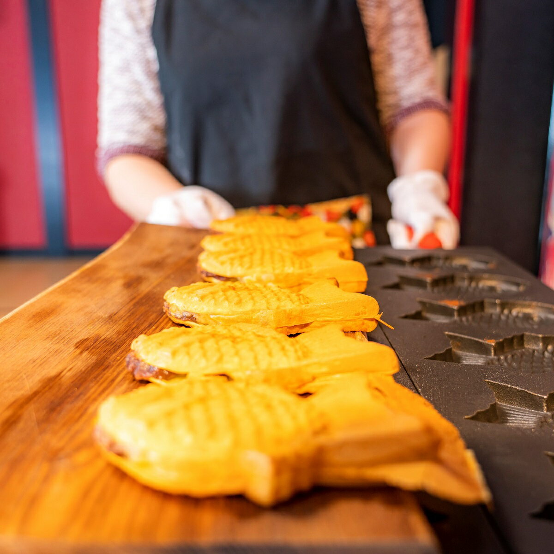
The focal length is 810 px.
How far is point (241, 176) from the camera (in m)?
1.085
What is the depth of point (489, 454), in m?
0.406
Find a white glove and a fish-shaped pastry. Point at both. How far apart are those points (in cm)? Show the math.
White glove: at (189, 208), depth ≈ 91.3 cm
Fish-shaped pastry: at (286, 440), depth ≈ 33.4 cm
Offset in the image plane ≈ 17.8 cm
Depth offset = 91.3 − 33.4 = 57.9 cm
Distance = √(offset in the image plane² + depth offset²) = √(17.8² + 57.9²) = 60.6 cm
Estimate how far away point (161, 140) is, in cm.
111.7
